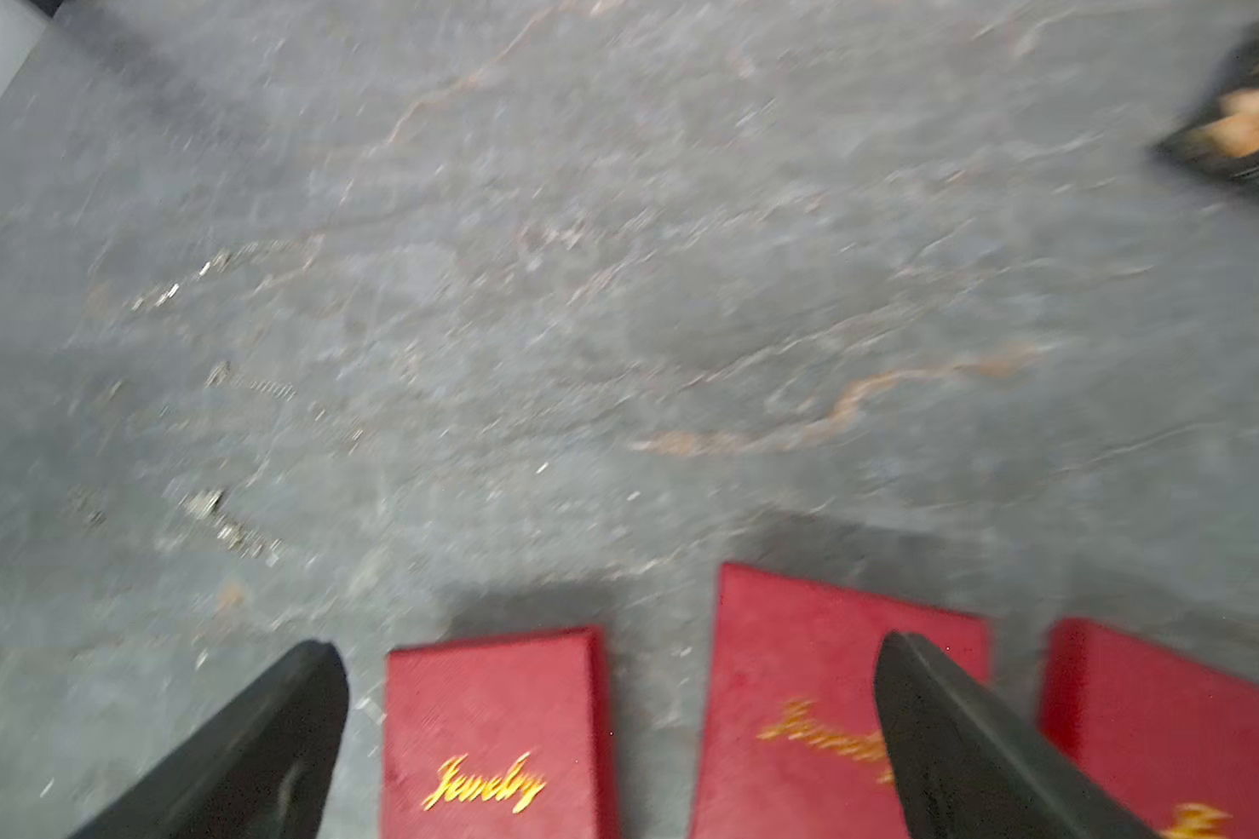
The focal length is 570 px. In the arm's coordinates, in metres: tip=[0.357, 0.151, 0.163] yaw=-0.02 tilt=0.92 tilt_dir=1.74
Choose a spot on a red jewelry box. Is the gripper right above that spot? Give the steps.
Red jewelry box: pixel (1236, 768)
Where the gripper would land: (705, 638)
Error right in the picture ≈ 0.146 m
Error up in the picture ≈ -0.027 m
Picture right, in the arm's axes = (cos(yaw), sin(yaw)) = (cos(-0.02), sin(-0.02)) = (1.000, -0.020)
Picture up, in the arm's axes = (-sin(yaw), cos(yaw)) = (0.020, 1.000)
Move = error right × picture right + error up × picture up = 0.146 × (1.000, -0.020) + (-0.027) × (0.020, 1.000) = (0.145, -0.030) m
Goal = tip + move = (0.357, 0.151) + (0.145, -0.030) = (0.502, 0.121) m
Distance to move = √(0.145² + (-0.030)²) = 0.148 m
Lined up (within 0.02 m)? 0.148 ≥ 0.02, so no
